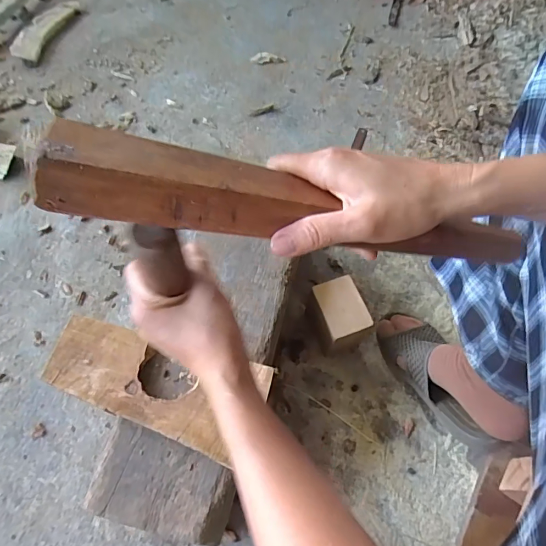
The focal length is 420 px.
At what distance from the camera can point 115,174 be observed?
0.23 m

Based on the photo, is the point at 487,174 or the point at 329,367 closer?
the point at 487,174

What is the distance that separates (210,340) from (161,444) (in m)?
0.23

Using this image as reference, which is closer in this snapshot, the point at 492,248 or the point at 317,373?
the point at 492,248

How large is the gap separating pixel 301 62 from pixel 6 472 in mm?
957

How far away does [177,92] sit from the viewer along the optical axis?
908 millimetres

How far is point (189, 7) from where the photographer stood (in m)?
1.05

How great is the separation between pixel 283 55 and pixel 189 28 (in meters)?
0.25

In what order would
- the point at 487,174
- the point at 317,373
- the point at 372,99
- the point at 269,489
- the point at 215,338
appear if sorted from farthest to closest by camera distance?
the point at 372,99 > the point at 317,373 > the point at 215,338 > the point at 487,174 > the point at 269,489

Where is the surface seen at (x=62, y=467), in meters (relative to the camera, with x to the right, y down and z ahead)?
(-0.290, 0.269, 0.576)

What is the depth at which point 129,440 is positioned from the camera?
46.2cm

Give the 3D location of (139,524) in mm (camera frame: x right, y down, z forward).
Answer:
(-137, 258, 428)

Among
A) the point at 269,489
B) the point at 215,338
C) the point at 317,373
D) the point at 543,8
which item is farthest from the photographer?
the point at 543,8

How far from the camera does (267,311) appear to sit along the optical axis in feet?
1.75

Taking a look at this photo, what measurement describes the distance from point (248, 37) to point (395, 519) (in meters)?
1.02

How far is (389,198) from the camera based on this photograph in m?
0.26

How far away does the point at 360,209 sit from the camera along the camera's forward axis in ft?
0.86

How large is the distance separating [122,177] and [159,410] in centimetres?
30.6

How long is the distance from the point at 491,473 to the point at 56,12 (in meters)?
1.26

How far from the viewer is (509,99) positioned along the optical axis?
88.9cm

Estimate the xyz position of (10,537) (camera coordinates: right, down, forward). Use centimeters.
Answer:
(-34.0, 34.2, 54.0)

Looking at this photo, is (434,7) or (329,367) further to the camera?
(434,7)

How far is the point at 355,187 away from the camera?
26.8 cm
